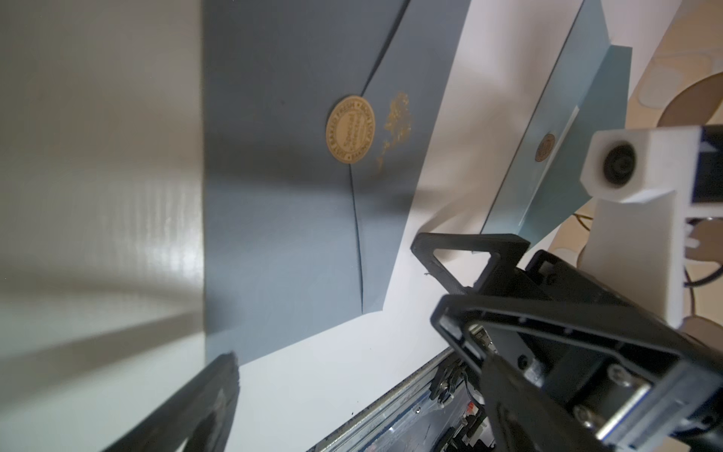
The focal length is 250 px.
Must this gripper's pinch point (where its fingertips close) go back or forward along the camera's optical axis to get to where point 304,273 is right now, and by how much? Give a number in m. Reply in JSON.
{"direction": "forward", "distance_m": 0.035}

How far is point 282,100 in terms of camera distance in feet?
0.29

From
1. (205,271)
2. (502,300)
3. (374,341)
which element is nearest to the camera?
(205,271)

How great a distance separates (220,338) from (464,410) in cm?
73.8

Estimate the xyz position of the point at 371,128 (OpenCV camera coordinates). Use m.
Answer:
(0.005, -0.043, 0.119)

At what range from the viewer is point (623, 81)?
0.25 metres

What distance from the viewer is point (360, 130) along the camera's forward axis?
0.12m

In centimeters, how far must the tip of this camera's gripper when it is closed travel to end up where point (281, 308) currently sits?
5.5

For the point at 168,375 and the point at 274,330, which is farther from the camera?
the point at 274,330

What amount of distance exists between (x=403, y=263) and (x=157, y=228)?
14.6 centimetres

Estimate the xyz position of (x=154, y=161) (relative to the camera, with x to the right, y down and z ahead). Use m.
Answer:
(-0.062, -0.018, 0.075)

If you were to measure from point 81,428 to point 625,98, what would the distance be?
1.455 feet

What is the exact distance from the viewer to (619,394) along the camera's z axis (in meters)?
0.10

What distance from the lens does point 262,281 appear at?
0.12 meters

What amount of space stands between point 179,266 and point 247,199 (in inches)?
1.30

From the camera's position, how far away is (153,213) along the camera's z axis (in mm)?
80

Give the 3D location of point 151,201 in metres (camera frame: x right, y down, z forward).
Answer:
(-0.065, -0.007, 0.079)

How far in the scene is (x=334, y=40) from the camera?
92mm

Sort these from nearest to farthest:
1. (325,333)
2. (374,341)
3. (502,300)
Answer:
(502,300) < (325,333) < (374,341)

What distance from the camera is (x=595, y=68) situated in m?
0.27

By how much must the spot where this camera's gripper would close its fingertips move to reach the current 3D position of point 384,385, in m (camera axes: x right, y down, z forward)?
(0.024, 0.106, 0.168)

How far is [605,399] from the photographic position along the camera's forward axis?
0.11 metres

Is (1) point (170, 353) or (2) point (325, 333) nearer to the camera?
(1) point (170, 353)

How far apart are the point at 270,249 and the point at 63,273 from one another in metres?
0.06

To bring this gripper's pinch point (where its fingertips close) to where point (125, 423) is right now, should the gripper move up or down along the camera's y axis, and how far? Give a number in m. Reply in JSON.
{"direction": "down", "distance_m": 0.026}

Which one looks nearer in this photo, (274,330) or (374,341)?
(274,330)

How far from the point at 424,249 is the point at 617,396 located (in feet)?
0.36
